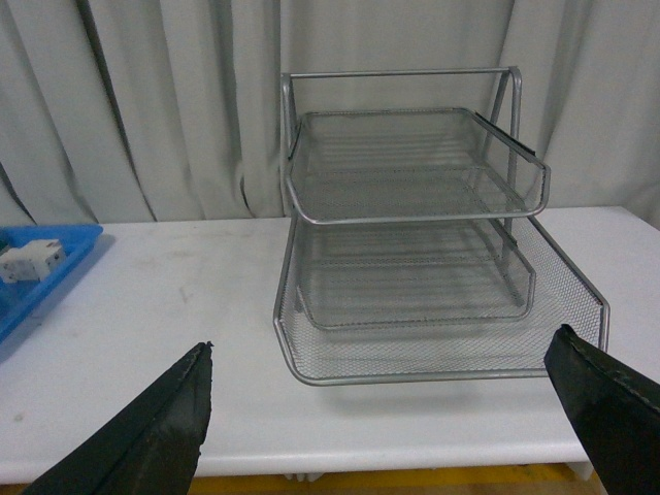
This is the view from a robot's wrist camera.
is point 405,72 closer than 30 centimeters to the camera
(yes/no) no
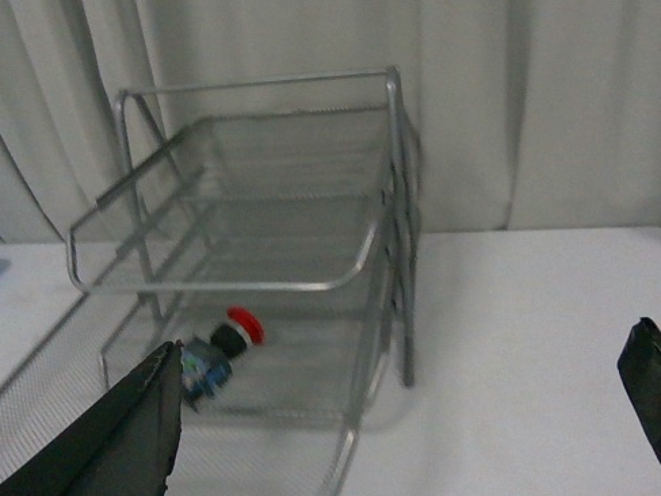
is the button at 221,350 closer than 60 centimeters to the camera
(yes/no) yes
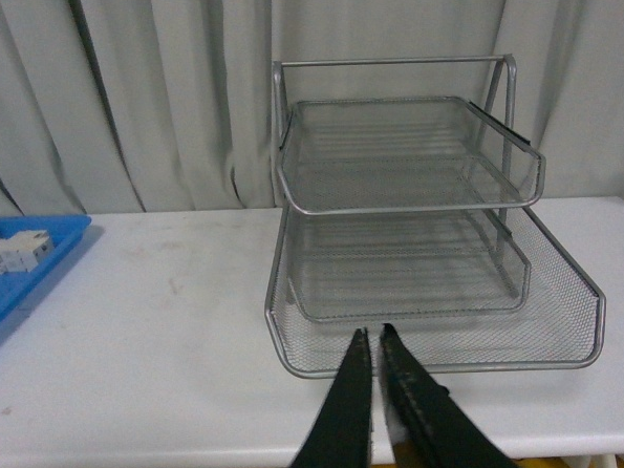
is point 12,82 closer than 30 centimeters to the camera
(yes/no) no
